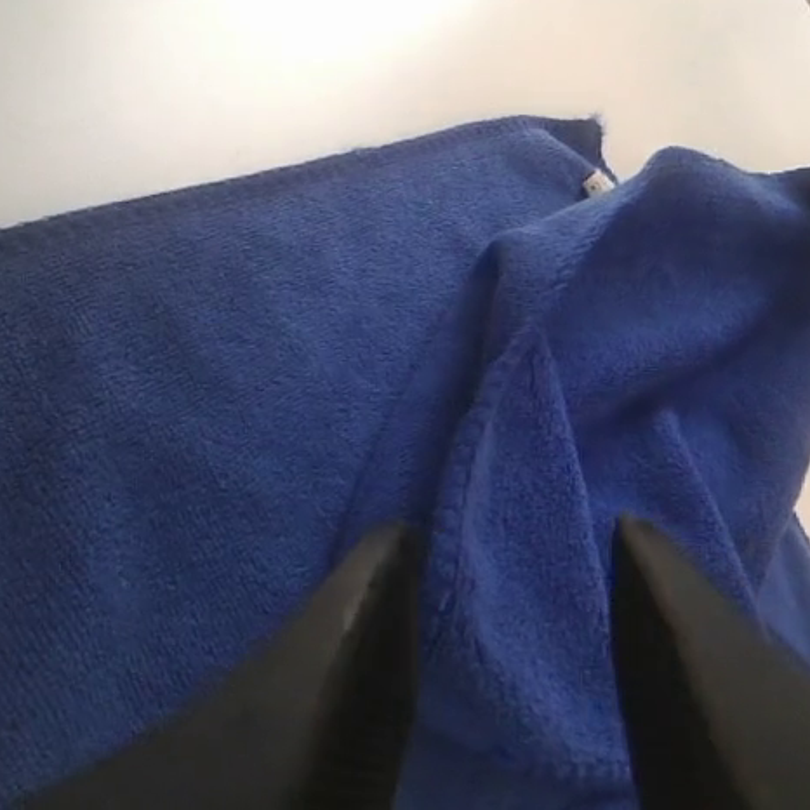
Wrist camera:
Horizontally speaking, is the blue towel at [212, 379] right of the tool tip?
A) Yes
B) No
B
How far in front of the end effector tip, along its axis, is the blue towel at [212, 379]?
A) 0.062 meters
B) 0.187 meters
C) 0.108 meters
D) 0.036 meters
A
